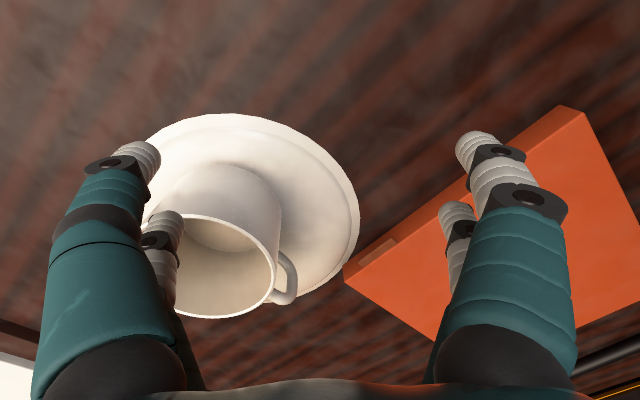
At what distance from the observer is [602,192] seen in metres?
0.270

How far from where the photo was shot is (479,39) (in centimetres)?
22.1

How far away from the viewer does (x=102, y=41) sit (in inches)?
8.39

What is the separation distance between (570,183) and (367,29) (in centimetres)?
23.6

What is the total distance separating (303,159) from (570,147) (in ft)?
0.768

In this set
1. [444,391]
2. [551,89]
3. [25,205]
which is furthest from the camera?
[25,205]

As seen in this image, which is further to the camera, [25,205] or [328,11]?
[25,205]

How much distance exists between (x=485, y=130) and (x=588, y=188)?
0.115 metres

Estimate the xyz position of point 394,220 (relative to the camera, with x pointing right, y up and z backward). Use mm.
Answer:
(84, -23, -316)

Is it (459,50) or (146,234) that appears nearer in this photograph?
(146,234)

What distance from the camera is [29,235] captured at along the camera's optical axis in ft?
1.014

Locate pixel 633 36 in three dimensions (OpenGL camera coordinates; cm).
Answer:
(25.1, 13.1, -22.4)

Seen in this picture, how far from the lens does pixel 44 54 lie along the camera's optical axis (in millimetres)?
216

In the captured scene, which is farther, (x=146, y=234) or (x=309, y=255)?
(x=309, y=255)

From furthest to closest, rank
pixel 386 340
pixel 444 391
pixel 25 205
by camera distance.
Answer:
pixel 386 340, pixel 25 205, pixel 444 391

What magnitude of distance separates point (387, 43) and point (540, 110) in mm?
157

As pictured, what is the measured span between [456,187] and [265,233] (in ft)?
0.644

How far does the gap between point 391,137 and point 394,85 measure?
0.046 meters

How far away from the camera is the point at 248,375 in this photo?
49.0 centimetres

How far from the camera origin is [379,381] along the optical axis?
0.518 meters

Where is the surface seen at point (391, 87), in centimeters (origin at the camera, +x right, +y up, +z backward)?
(6.1, 9.6, -23.9)

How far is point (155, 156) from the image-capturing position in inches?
4.70

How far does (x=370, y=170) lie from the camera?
0.921 feet
